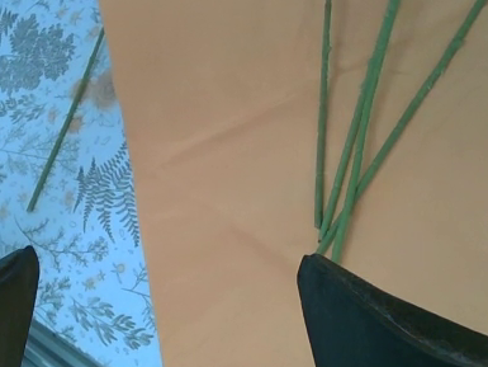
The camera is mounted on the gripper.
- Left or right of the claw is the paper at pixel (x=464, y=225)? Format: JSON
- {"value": "right"}
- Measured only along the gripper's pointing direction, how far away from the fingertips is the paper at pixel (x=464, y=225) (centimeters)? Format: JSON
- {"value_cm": 10.1}
